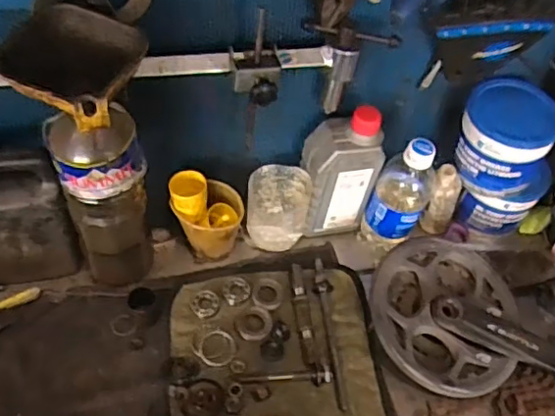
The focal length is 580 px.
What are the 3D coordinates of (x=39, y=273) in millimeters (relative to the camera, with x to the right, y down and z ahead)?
(-263, 72, 647)

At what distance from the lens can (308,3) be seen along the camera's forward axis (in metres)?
0.55

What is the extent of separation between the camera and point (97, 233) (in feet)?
1.88

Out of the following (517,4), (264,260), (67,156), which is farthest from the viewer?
(264,260)

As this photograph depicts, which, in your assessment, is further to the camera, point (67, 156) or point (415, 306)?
point (415, 306)

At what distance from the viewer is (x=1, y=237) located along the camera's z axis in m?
0.58

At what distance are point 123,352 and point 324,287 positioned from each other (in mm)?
232

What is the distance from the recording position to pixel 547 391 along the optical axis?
2.045 feet

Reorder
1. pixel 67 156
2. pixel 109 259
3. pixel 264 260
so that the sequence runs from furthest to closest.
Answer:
pixel 264 260, pixel 109 259, pixel 67 156

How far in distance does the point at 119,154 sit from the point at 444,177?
0.38 meters

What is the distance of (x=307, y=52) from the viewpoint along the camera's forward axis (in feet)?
1.84

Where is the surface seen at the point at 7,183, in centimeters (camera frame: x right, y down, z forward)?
(-25.5, -2.3, 55.2)

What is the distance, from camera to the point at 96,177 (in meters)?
0.49

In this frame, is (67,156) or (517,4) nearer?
(67,156)

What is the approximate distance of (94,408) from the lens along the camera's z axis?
22.24 inches

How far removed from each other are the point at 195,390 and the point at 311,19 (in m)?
0.38

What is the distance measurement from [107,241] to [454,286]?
398mm

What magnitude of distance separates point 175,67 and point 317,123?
0.19 metres

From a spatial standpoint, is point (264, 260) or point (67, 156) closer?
point (67, 156)

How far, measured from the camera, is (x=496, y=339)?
24.76 inches

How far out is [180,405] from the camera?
58.0 centimetres

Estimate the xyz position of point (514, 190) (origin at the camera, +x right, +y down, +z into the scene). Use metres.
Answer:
(0.284, -0.021, 0.701)

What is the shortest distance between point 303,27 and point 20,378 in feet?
1.47
